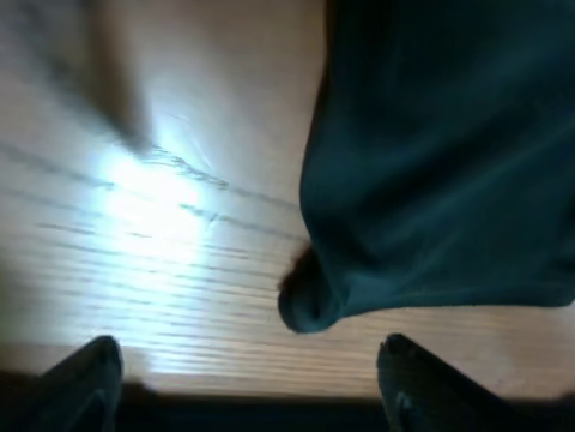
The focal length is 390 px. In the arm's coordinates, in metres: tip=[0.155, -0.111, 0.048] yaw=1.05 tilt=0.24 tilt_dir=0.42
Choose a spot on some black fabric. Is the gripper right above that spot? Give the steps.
Black fabric: at (467, 174)
Where the gripper would land: (216, 216)
Gap right in the image ≈ 0.094 m
Gap up in the image ≈ 0.013 m
Image right, in the arm's axes = (cos(yaw), sin(yaw)) = (cos(1.05), sin(1.05)) = (0.498, 0.867)
Image up, in the arm's axes = (-sin(yaw), cos(yaw)) = (-0.867, 0.498)
Move = gap right * image right + gap up * image up = 0.094 * (0.498, 0.867) + 0.013 * (-0.867, 0.498) = (0.036, 0.088) m
New position = tip + move = (0.155, -0.111) + (0.036, 0.088) = (0.191, -0.023) m
Distance to move = sqrt(0.036^2 + 0.088^2) = 0.095 m
Lined up (within 0.02 m)? 0.095 >= 0.02, so no
